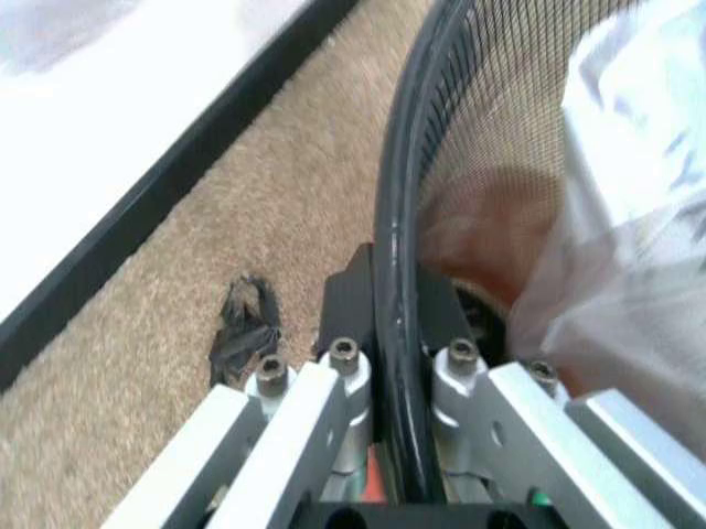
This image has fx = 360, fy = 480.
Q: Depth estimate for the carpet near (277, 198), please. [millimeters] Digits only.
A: 385
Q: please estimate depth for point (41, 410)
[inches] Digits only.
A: 12.6
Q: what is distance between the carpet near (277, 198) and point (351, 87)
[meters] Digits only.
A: 0.132
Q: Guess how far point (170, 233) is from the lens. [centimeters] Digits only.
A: 36.5
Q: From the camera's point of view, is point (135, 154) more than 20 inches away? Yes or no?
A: no
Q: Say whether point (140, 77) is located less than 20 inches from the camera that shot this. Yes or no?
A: yes
